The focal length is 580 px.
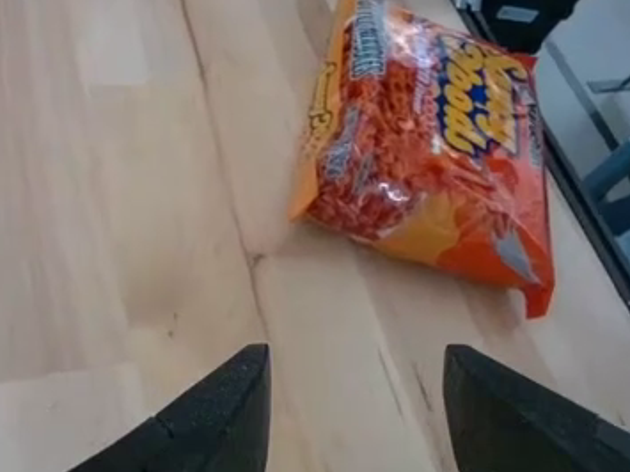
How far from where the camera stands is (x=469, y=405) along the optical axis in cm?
9.0

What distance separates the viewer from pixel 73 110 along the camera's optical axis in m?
0.211

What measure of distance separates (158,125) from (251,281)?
0.239ft

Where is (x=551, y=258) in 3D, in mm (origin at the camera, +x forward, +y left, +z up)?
(232, -95, -9)

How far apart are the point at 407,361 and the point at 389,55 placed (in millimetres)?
122

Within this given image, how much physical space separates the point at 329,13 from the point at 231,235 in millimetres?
157

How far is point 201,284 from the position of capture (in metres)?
0.194

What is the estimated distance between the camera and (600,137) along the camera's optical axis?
1841 mm

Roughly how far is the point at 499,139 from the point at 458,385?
0.175m

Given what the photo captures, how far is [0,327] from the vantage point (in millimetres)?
161

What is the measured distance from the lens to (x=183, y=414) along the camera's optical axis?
0.244 ft

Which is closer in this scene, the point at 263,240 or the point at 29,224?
the point at 29,224

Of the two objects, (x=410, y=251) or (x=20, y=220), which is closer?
(x=20, y=220)

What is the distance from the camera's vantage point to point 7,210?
7.10 inches

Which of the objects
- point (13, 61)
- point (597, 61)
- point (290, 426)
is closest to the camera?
point (290, 426)

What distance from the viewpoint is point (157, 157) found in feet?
0.704

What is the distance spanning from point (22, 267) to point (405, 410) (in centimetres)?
13.4

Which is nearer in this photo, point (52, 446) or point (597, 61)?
point (52, 446)

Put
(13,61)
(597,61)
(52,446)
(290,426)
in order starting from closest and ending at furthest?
(52,446)
(290,426)
(13,61)
(597,61)

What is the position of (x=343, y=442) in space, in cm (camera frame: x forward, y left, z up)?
(18.3, -0.9, -6.7)

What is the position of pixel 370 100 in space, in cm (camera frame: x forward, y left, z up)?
(22.3, -2.1, 5.1)

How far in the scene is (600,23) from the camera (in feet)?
7.356

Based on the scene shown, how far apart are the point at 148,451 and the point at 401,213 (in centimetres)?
16.2
